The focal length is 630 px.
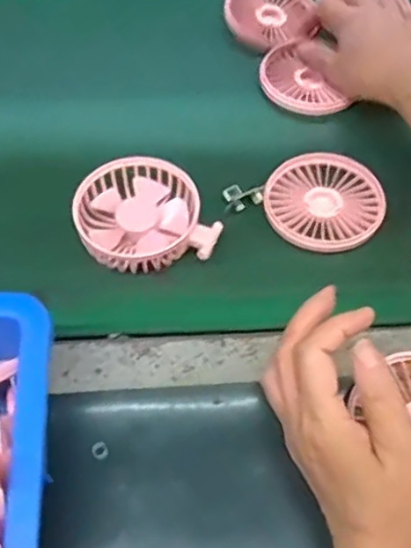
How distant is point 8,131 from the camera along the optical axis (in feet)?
1.823

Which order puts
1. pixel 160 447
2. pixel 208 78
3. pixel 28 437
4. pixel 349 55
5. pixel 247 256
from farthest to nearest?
pixel 208 78 → pixel 349 55 → pixel 247 256 → pixel 160 447 → pixel 28 437

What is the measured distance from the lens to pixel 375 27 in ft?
1.727

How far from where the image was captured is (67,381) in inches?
15.90

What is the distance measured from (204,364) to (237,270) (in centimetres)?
8.4

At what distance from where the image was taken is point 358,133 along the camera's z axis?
535 millimetres

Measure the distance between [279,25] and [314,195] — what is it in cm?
21.9

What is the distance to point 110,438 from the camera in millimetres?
387

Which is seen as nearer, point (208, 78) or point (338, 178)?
point (338, 178)

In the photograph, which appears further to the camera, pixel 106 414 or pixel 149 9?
pixel 149 9

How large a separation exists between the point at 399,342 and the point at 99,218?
22.8cm

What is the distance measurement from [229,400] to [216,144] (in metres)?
0.261

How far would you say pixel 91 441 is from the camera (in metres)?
0.385

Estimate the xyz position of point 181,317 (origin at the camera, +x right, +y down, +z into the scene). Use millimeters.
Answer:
(-17, 31, 442)

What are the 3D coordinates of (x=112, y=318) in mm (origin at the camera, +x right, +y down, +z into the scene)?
(-66, 31, 439)

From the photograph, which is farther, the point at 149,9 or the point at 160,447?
the point at 149,9

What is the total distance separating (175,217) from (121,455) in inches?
7.00

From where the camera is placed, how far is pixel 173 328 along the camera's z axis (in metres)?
0.437

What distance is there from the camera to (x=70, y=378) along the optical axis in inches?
15.94

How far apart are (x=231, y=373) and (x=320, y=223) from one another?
0.139 m

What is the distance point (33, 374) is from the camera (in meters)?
0.329

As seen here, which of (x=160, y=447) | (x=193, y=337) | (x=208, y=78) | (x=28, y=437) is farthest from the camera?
(x=208, y=78)

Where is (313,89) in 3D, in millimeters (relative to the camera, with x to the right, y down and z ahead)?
(94, -160, 557)
